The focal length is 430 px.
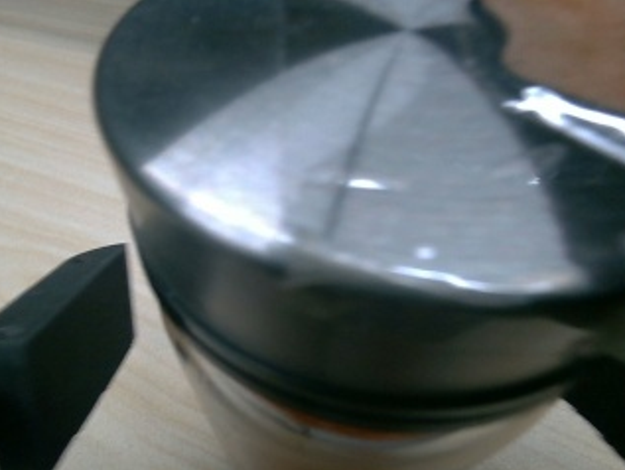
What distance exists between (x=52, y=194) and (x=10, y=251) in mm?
38

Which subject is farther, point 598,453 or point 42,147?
point 42,147

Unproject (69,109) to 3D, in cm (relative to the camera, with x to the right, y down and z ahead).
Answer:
(-15.2, -7.9, 25.7)

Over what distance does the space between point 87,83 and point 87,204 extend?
120 millimetres

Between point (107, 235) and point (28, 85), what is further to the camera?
point (28, 85)

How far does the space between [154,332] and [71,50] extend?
0.839 ft

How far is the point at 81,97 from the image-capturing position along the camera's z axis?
267 millimetres

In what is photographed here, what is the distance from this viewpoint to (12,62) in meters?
0.29

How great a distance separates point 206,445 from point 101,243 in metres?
0.10

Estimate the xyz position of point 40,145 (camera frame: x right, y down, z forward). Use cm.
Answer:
(-15.5, -5.1, 23.3)

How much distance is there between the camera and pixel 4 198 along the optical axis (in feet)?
0.67

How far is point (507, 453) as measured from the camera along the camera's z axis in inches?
5.73

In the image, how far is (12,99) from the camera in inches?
10.29

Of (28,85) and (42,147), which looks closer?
(42,147)

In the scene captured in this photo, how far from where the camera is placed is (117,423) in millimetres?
141

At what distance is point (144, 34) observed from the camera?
5.0cm

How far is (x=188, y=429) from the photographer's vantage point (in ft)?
0.47
